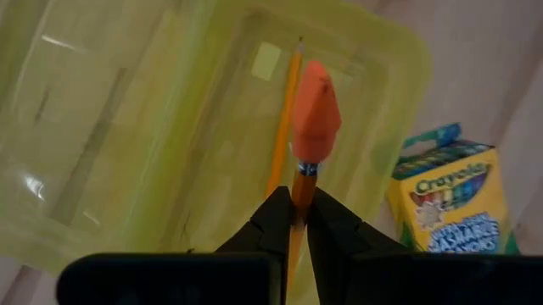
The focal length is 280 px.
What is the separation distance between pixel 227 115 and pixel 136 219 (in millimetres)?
98

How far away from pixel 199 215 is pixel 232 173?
0.126 feet

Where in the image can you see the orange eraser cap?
[316, 101]

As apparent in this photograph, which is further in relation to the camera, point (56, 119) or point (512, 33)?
point (512, 33)

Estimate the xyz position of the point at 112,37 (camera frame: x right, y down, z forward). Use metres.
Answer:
(-0.109, -0.080, 0.184)

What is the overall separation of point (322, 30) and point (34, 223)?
9.50 inches

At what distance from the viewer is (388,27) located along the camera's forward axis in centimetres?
20.1

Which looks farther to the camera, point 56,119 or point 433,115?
point 433,115

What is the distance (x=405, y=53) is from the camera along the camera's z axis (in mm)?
204

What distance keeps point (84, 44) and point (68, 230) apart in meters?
0.128

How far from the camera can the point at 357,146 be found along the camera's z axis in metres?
0.205

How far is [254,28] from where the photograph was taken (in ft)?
0.627

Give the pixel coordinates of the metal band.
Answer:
(306, 168)

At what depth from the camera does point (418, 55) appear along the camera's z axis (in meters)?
0.205

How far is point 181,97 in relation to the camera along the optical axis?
0.623ft

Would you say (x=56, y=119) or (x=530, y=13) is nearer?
(x=56, y=119)

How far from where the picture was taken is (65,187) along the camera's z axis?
187 mm

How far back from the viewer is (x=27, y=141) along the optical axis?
0.599ft

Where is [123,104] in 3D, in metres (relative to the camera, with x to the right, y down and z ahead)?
(-0.103, -0.035, 0.187)
